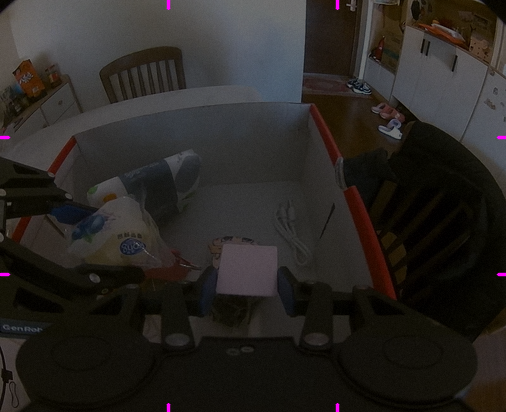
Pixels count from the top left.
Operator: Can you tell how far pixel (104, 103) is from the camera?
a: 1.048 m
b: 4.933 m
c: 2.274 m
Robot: a
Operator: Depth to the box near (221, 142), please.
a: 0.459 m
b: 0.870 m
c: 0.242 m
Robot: c
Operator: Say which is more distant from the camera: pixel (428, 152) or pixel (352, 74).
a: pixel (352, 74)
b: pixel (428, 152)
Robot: a
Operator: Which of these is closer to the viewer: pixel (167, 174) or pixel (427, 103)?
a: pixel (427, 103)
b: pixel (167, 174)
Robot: b
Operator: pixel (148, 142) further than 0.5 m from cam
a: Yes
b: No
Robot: b
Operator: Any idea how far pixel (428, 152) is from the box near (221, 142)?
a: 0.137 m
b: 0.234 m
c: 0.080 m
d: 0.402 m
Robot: d
